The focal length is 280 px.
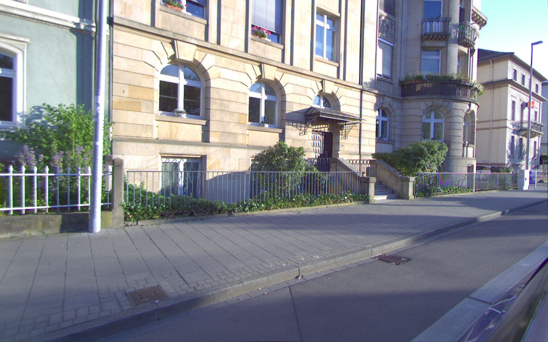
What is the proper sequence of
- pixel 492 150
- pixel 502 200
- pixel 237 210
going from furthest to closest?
pixel 492 150 → pixel 502 200 → pixel 237 210

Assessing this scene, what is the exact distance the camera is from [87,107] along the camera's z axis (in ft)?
27.4

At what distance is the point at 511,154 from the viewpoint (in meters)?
29.1

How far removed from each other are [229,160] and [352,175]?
15.7 ft

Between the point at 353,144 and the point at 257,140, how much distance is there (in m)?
5.97

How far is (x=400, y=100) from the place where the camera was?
57.7 feet

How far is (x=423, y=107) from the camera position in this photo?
17182mm

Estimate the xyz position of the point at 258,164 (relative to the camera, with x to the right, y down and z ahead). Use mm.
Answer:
(-360, -98, 8572)

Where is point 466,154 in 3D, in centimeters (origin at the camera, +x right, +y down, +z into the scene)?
(1217, -81, 1759)

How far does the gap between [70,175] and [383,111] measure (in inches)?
644

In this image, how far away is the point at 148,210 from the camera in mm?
5968

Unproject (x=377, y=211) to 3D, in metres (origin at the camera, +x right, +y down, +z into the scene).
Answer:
(3.15, 1.25, 8.34)

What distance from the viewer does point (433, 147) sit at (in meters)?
12.6

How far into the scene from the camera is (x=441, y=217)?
314 inches

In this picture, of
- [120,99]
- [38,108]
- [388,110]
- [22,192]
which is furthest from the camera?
[388,110]

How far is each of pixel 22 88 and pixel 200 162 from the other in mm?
5340

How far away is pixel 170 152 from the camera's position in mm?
9716

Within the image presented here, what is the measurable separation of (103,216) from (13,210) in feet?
4.69

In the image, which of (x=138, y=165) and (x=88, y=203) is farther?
(x=138, y=165)

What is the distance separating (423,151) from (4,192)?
13955 mm

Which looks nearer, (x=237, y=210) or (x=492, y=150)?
(x=237, y=210)

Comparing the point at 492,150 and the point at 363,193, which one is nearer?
the point at 363,193

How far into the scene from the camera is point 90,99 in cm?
837
